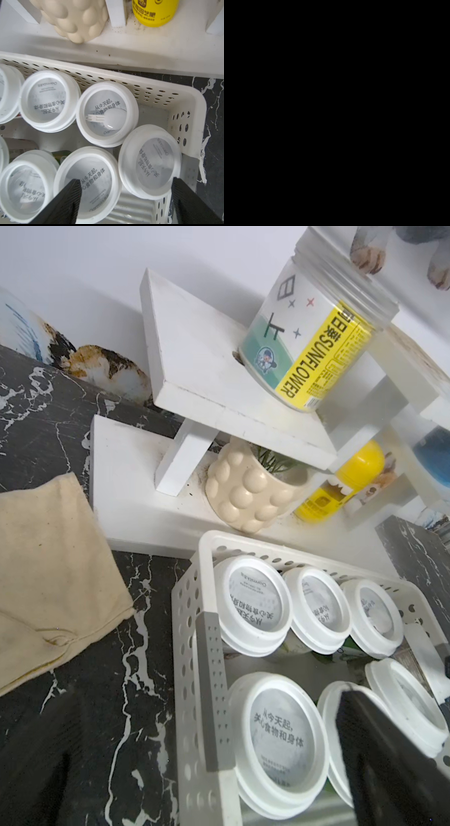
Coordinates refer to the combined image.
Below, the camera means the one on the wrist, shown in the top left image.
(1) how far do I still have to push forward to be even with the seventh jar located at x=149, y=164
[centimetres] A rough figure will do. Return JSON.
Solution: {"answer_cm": 3}
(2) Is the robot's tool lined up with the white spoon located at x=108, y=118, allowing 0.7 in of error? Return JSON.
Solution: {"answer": false}
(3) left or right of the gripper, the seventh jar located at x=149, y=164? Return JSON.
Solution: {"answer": "right"}
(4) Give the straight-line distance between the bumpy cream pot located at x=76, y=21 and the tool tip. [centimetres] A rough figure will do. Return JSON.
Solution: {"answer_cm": 20}
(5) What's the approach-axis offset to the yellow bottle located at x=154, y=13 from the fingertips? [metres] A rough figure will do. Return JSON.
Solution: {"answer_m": 0.16}
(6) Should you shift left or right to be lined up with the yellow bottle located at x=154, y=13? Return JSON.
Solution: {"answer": "right"}
